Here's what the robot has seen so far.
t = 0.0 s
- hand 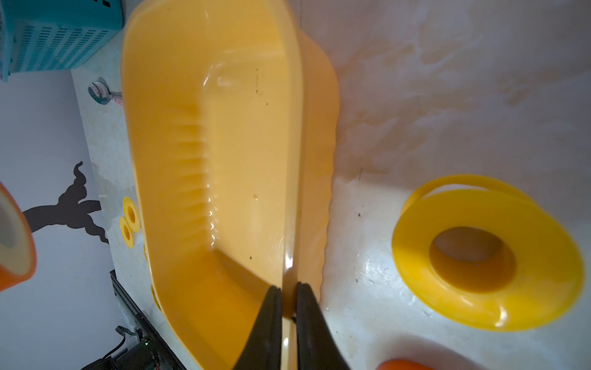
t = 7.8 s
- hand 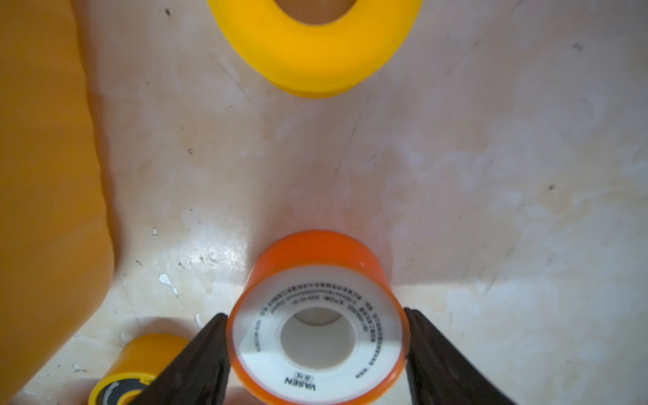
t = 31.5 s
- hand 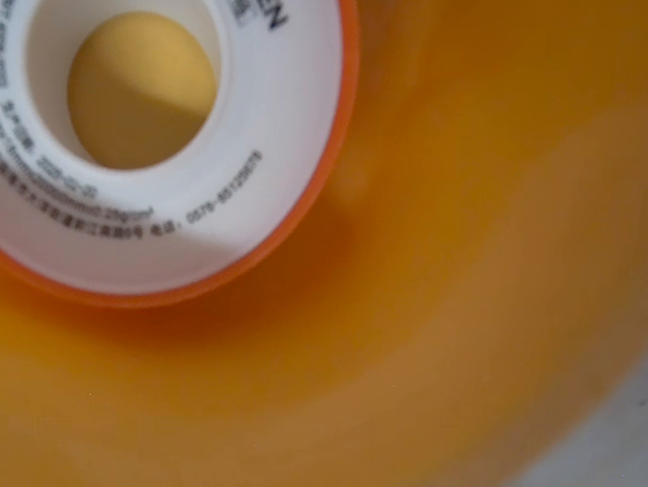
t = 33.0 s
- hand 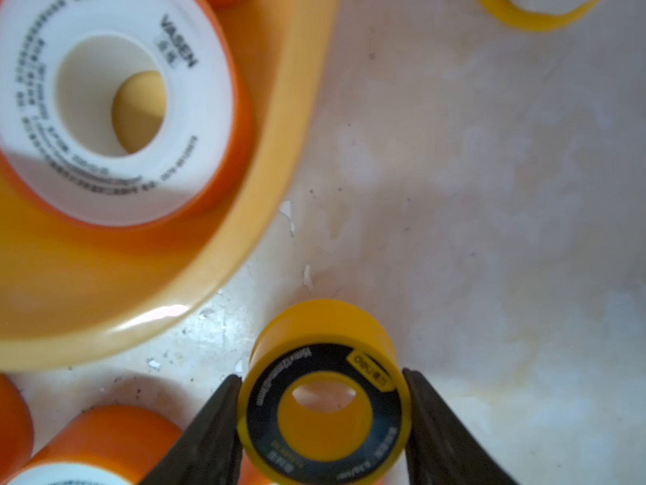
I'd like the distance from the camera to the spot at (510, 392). 12.3 cm
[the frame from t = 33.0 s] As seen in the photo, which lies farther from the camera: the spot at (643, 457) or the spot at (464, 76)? The spot at (643, 457)
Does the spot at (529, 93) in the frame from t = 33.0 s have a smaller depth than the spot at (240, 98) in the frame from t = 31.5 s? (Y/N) N
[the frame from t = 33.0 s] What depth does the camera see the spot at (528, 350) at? 12.0 cm
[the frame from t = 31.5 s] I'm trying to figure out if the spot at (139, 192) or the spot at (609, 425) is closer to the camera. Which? The spot at (139, 192)
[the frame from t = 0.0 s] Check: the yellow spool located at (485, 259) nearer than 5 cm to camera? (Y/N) N
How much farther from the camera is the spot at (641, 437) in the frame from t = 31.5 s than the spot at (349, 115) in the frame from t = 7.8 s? 3.7 cm
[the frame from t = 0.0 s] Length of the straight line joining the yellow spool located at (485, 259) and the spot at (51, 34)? 45.4 cm
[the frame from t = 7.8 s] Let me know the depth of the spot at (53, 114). 7.3 cm
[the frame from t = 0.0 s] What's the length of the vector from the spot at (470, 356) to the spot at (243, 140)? 19.5 cm
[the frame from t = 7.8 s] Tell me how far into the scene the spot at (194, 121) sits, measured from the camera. 9.1 cm
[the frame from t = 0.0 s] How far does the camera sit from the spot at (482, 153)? 9.5 cm
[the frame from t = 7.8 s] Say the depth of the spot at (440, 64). 8.6 cm
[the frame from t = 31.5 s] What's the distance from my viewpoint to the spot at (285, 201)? 7.8 cm
